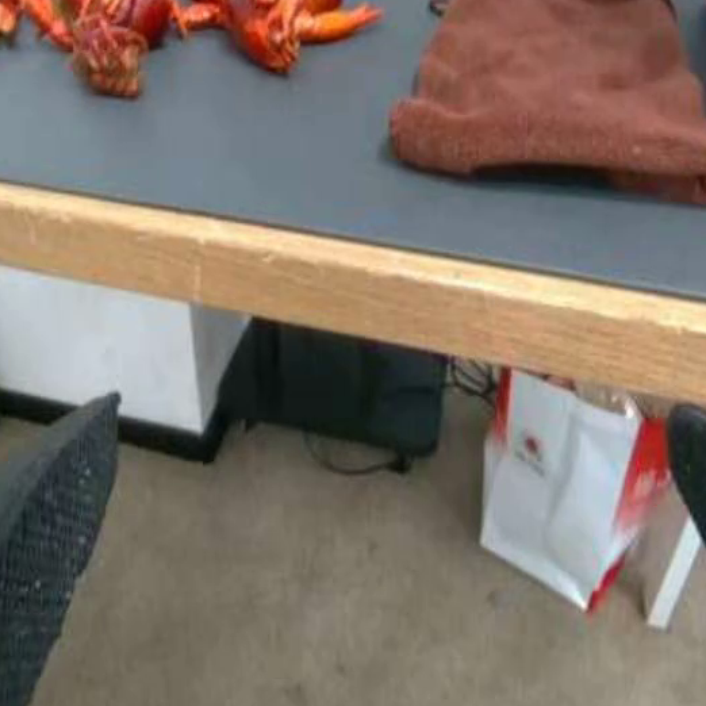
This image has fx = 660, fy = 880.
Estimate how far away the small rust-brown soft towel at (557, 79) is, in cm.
29.7
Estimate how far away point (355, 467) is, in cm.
132.8
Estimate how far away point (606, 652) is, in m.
1.08
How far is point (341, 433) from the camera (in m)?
1.29
